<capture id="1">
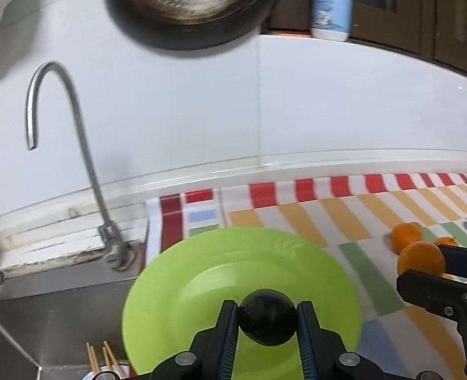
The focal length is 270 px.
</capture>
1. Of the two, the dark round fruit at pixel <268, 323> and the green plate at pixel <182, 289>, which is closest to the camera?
The dark round fruit
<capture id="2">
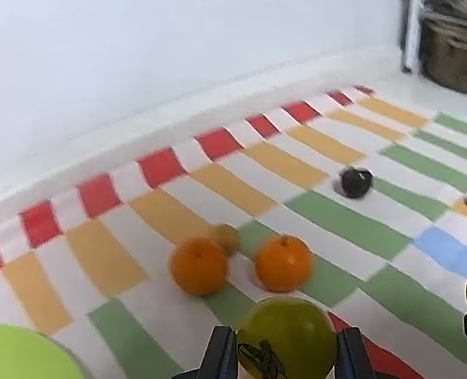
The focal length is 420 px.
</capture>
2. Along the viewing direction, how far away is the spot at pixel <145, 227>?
368 millimeters
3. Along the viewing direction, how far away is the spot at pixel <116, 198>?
409 millimeters
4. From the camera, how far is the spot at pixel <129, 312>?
285 millimeters
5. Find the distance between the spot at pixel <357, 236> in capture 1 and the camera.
322 millimeters
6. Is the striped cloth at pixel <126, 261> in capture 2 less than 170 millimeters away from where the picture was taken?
No
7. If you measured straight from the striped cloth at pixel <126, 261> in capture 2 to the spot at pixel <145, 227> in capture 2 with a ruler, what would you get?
44 millimeters
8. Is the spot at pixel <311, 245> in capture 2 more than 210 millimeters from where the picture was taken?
Yes
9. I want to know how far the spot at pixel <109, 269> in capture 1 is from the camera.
327 millimeters
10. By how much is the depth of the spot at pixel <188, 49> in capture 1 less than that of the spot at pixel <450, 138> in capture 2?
156 millimeters
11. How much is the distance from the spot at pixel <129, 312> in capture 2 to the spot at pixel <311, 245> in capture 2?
149 millimeters
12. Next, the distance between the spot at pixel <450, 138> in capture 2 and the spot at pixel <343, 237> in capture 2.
254 millimeters
